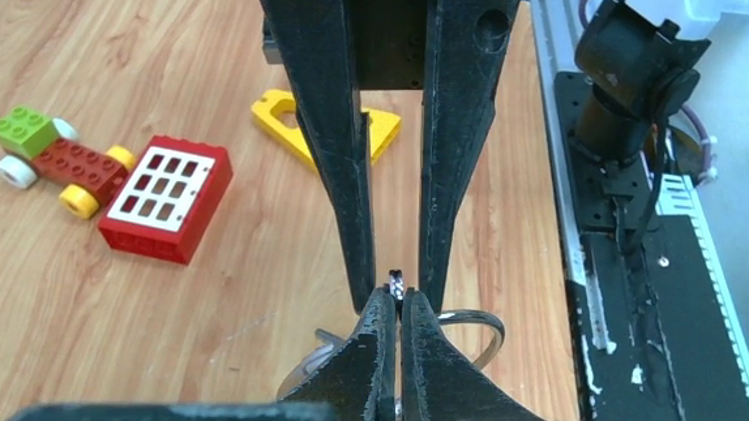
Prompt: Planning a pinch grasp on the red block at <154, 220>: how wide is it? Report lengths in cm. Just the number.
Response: 6.7

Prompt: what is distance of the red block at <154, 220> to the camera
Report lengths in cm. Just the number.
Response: 41.3

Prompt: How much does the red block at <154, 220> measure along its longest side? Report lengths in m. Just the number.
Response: 0.099

